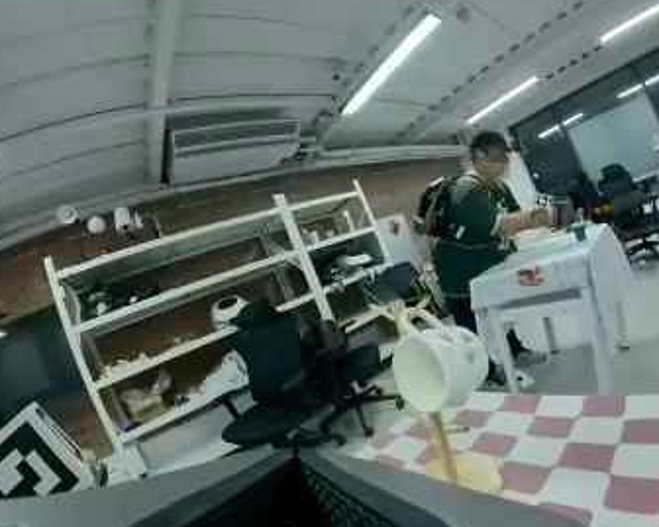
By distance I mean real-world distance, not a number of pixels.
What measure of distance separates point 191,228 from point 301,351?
71.63 inches

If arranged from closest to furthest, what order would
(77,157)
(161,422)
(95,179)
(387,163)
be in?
1. (161,422)
2. (77,157)
3. (95,179)
4. (387,163)

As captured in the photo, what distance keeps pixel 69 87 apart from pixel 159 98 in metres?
0.618

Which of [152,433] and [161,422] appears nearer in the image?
[161,422]

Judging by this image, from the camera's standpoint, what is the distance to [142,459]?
1.912 meters

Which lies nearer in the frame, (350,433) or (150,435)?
(350,433)

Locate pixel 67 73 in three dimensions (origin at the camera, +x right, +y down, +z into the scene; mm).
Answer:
(-1566, -1261, 1319)

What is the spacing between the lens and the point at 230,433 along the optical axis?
4.810 feet

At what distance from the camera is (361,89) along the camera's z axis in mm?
2445

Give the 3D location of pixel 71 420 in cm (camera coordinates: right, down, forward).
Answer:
(-218.7, 127.0, 175.6)

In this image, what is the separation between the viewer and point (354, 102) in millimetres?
2609

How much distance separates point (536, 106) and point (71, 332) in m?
7.347

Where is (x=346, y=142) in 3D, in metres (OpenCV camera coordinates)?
(0.254, -1.767, 4.261)

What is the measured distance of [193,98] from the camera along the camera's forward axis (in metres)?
2.201

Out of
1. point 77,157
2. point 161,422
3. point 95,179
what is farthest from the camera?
point 95,179

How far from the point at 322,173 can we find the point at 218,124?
1.771 m

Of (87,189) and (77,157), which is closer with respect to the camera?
(77,157)

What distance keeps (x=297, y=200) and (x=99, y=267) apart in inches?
91.07

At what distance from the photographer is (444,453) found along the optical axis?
0.397 m

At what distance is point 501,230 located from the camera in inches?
58.77

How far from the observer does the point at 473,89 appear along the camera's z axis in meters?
3.729

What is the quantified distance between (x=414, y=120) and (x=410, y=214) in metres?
1.451

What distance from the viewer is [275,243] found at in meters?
3.191
